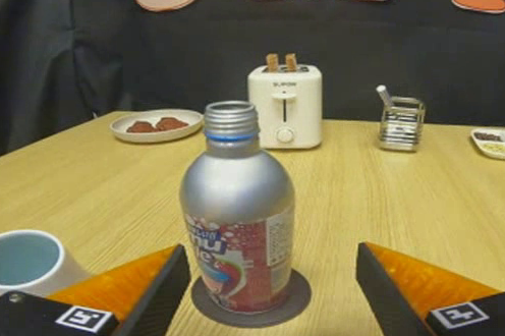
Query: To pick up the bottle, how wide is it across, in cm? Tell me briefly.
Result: The bottle is approximately 6.5 cm in width.
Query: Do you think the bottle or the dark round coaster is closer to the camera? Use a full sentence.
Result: In the depth comparison of the bottle and the dark round coaster, the closer one is the bottle.
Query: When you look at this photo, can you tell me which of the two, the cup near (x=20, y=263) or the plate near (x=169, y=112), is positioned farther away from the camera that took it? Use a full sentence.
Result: Of the two, the cup near (x=20, y=263) and the plate near (x=169, y=112), the farther is the plate.
